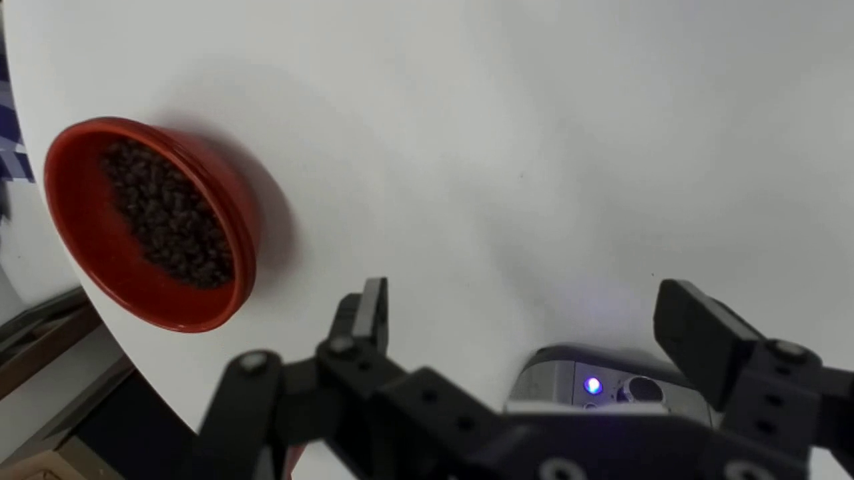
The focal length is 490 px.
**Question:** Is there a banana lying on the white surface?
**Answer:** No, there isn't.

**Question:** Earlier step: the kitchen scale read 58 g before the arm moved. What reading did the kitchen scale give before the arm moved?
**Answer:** 58 g

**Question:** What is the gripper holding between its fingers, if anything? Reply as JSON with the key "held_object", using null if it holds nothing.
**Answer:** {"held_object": null}

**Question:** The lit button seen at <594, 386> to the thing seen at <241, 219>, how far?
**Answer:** It's about 10.3 inches.

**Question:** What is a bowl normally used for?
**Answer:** A bowl is normally used for holding food or other small items.

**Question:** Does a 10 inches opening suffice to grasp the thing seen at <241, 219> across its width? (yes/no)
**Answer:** Yes

